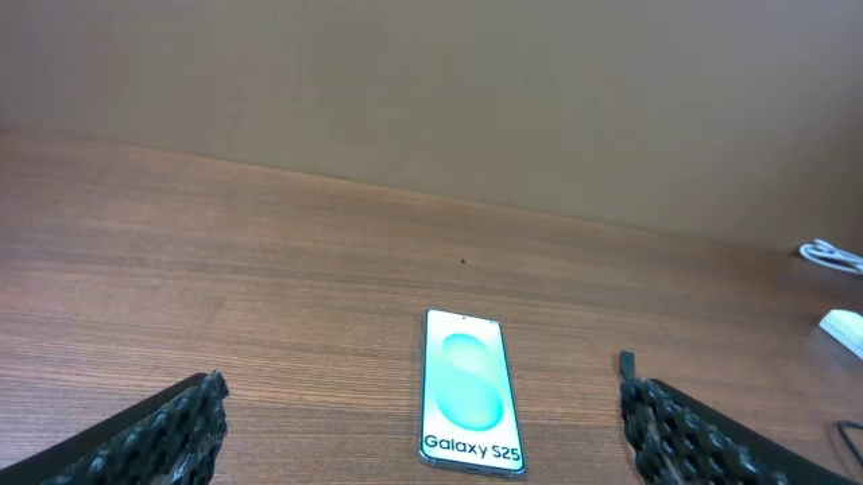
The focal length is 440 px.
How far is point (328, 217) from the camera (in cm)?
50.9
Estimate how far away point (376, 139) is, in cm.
58.9
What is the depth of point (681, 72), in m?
0.581
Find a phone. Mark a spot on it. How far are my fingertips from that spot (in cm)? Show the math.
Where the fingertips would meet: at (427, 398), depth ≈ 9.5 cm
Phone: at (468, 418), depth ≈ 30.0 cm
Forward = object depth - fingertip depth = 30.0 - 9.5 = 20.5 cm
Right of the fingertips ≈ 2.6 cm
Down from the fingertips ≈ 8.7 cm
Distance = sqrt(forward^2 + right^2 + down^2) = sqrt(20.5^2 + 2.6^2 + 8.7^2) = 22.4 cm
